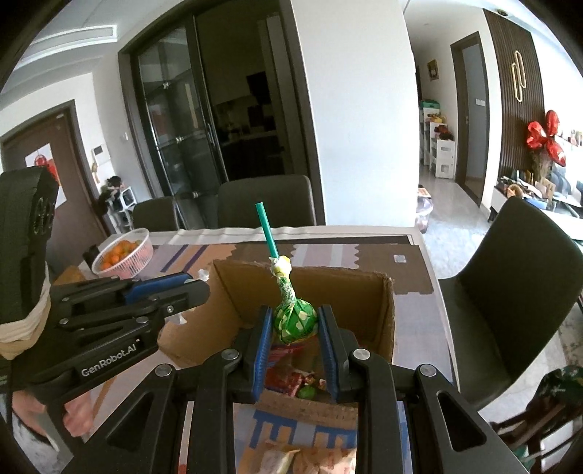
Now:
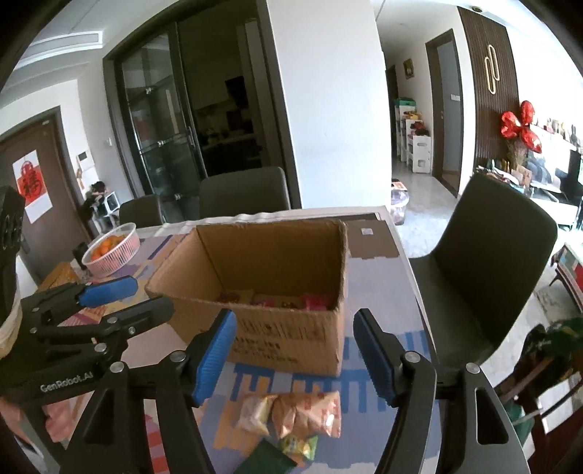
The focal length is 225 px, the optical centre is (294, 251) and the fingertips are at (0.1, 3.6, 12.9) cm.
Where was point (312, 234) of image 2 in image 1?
[352, 285]
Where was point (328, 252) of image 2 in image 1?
[368, 304]
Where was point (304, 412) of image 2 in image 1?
[326, 470]
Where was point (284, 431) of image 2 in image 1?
out of view
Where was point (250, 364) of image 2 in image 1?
[271, 413]
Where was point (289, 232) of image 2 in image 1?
[325, 279]
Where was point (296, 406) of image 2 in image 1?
[319, 465]
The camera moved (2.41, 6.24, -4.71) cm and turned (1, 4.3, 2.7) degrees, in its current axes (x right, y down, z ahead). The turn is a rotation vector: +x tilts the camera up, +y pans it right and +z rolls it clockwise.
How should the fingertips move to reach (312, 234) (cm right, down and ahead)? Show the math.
In image 1: (352, 285)
Lens distortion: small
With the camera's turn undone = (352, 285) rotated by (-1, -4.3, -2.7) degrees = (336, 286)
Parallax in y = 286 - 234 = 52 px
Pixels from centre = 286 - 251 = 35 px
Depth = (focal length * move down - pixels from centre * move ahead) / parallax = (225 * 6.24 - 35 * (-4.71)) / 52 = (1404 - (-164.85)) / 52 = 1568.85 / 52 = 30.2 cm
Right of the camera = (x - centre x) * depth / focal length = (312 - 294) * 30.2 / 225 = 2.4 cm
Down from the camera = (y - centre y) * depth / focal length = (234 - 251) * 30.2 / 225 = -2.3 cm
Offset = (right, down, depth) - fingertips = (2.4, -2.3, 30.2) - (0.1, 3.6, 12.9) = (2.3, -5.9, 17.3) cm
Between the fingers? no
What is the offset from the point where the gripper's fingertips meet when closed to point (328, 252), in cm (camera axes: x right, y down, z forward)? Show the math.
In image 1: (368, 304)
Lens distortion: small
With the camera's turn undone = (368, 304) rotated by (-1, -4.3, -2.7) degrees = (352, 304)
Parallax in y = 304 - 252 = 52 px
Pixels from centre = 304 - 251 = 53 px
Depth = (focal length * move down - pixels from centre * move ahead) / parallax = (225 * 6.24 - 53 * (-4.71)) / 52 = (1404 - (-249.63)) / 52 = 1653.63 / 52 = 31.8 cm
Right of the camera = (x - centre x) * depth / focal length = (328 - 294) * 31.8 / 225 = 4.8 cm
Down from the camera = (y - centre y) * depth / focal length = (252 - 251) * 31.8 / 225 = 0.1 cm
Offset = (right, down, depth) - fingertips = (4.8, 0.1, 31.8) - (0.1, 3.6, 12.9) = (4.7, -3.5, 18.9) cm
Between the fingers? no
